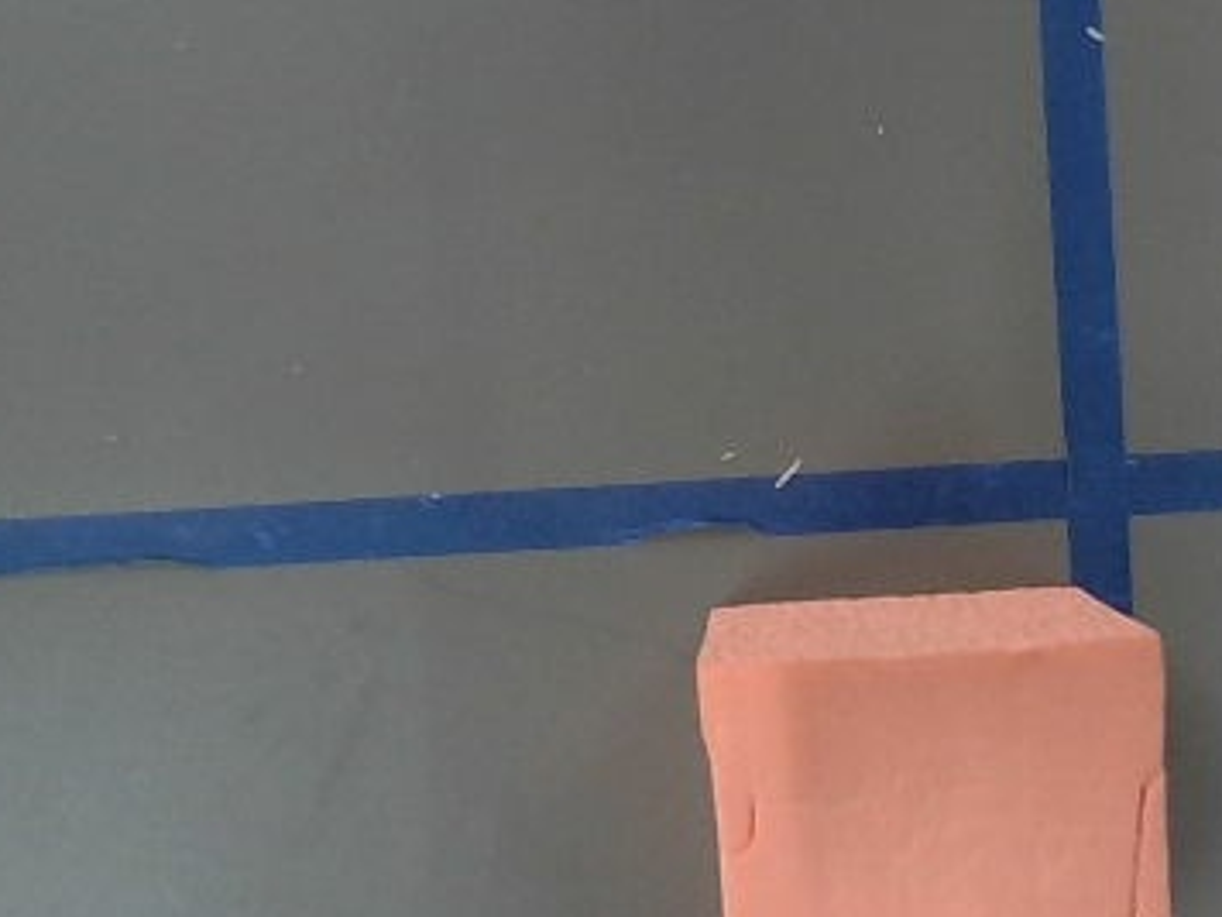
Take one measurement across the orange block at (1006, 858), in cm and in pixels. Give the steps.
Real size ≈ 5.7 cm
Edge pixels: (724, 876), (1166, 849)
Apparent size = √((1166 − 724)² + (876 − 849)²) = 443 px
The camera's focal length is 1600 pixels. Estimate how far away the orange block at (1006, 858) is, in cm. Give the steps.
Distance from the camera = focal length × real size / apparent size = 1600 × 5.7 / 443 = 20.6 cm
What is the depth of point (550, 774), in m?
0.26
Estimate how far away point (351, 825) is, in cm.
25.9
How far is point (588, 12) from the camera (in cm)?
24.9
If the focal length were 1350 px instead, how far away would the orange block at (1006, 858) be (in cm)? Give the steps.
Distance from the camera = focal length × real size / apparent size = 1350 × 5.7 / 443 = 17.4 cm
